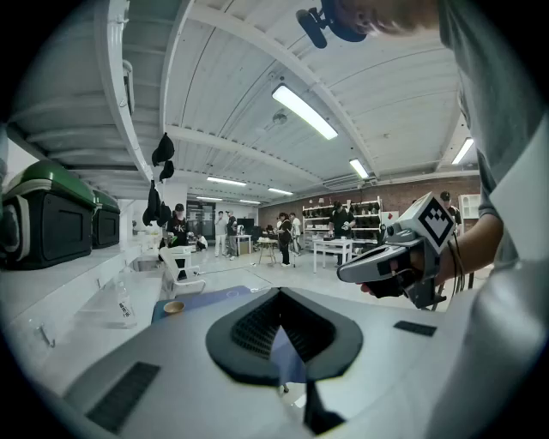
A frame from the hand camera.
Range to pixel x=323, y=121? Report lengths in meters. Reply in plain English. The depth is 1.4 metres.
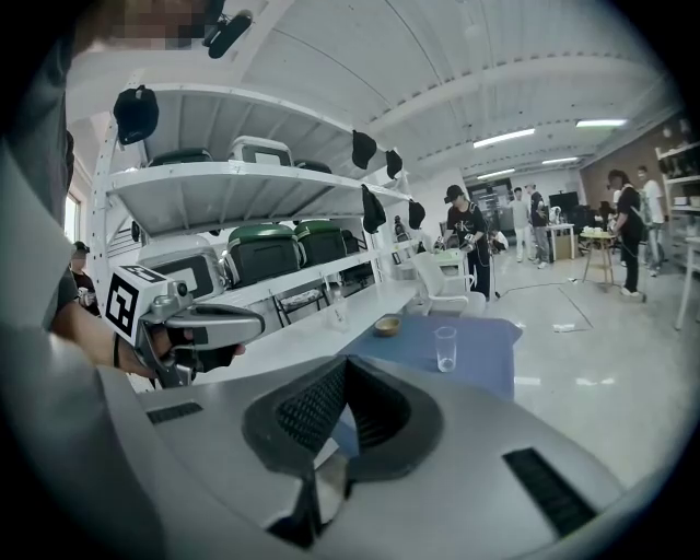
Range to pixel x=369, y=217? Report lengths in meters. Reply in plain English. The depth is 0.9 metres.
